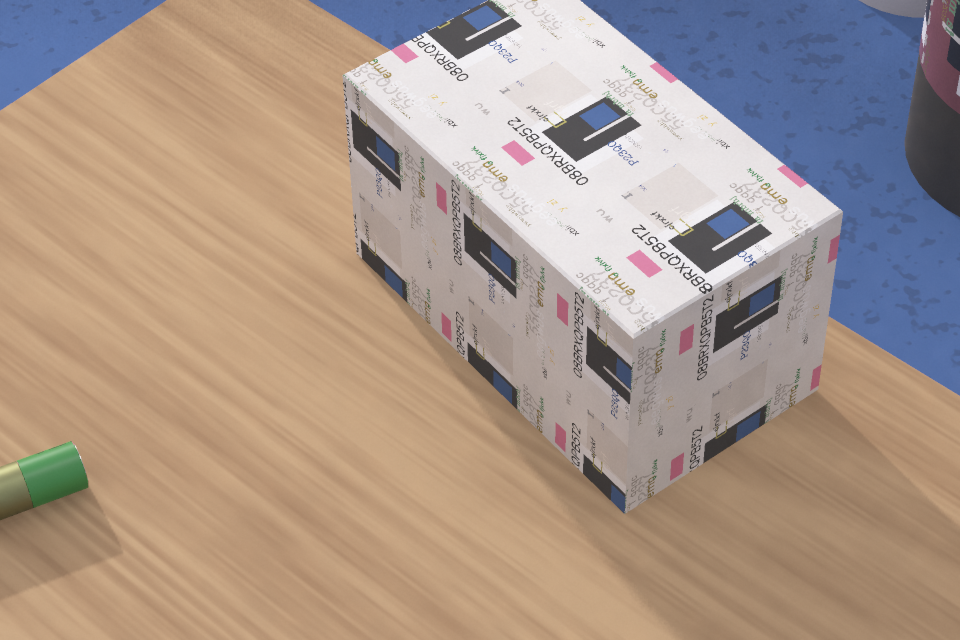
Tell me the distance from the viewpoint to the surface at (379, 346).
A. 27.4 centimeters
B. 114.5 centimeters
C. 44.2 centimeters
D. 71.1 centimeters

D

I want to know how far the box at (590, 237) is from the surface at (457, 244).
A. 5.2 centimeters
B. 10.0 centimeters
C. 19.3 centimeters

A

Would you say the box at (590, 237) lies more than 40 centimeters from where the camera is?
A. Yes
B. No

A

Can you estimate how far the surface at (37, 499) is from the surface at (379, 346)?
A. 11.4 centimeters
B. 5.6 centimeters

A

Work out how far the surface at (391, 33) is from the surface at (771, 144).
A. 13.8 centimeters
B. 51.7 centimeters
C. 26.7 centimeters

A

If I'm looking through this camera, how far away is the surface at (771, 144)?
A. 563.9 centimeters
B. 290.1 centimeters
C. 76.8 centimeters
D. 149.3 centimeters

C

